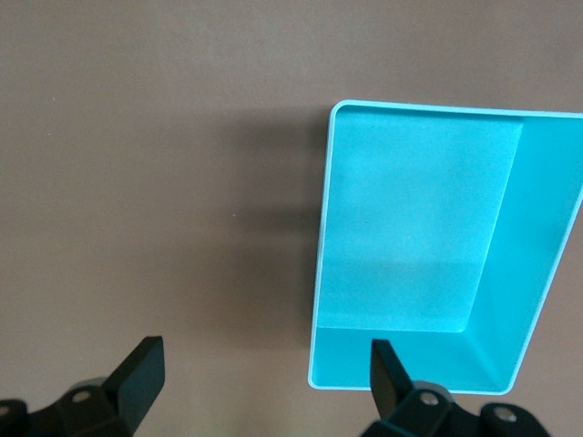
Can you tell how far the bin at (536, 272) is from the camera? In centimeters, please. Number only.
36.9

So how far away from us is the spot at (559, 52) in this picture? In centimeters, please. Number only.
37.0

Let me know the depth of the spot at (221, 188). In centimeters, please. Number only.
42.4

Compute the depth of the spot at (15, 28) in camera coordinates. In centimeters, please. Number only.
36.2

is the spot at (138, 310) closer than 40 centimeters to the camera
No.

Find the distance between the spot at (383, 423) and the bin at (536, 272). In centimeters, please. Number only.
36.6

